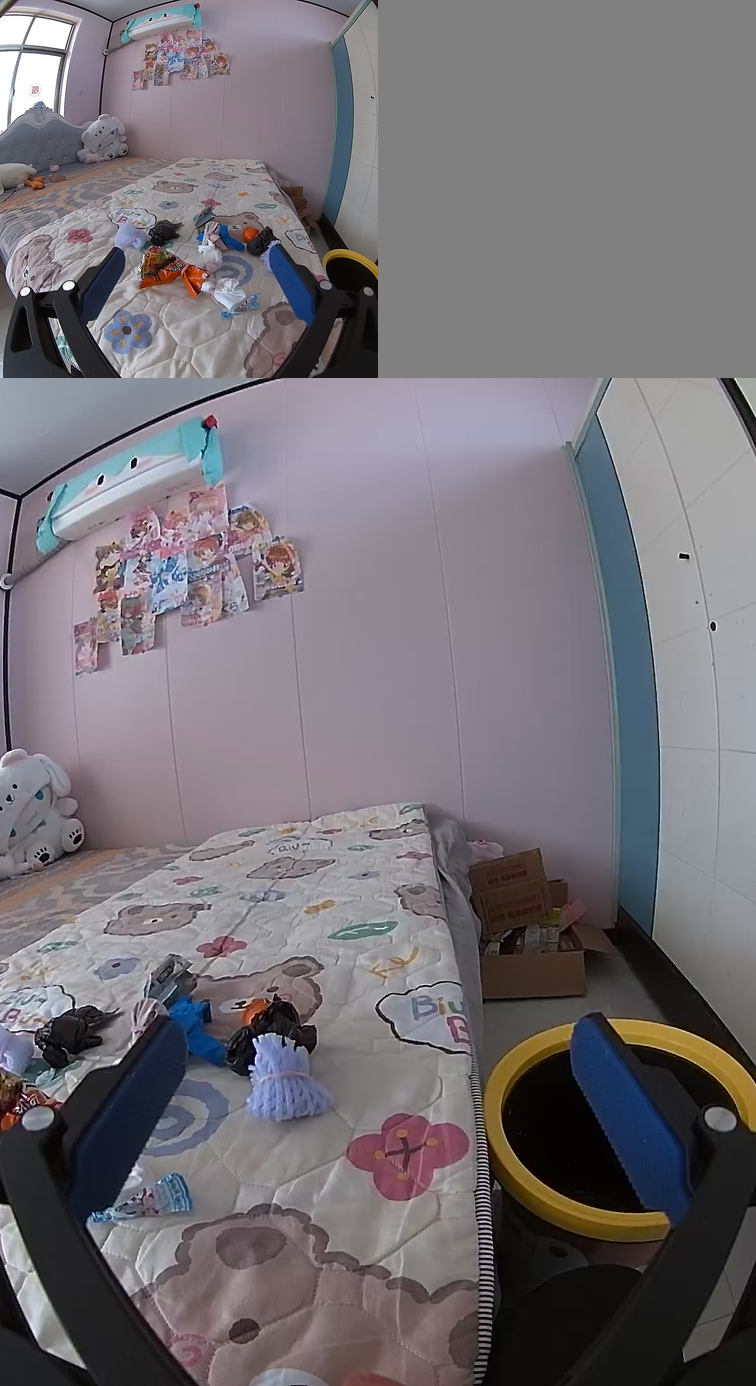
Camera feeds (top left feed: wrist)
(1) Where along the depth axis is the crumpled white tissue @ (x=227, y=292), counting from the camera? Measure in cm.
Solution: 25.2 cm or so.
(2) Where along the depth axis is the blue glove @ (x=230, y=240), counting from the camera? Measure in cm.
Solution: 44.0 cm or so.
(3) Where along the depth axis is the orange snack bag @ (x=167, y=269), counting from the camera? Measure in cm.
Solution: 29.5 cm or so.
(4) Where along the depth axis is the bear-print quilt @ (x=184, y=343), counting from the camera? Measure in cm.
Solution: 18.1 cm or so.
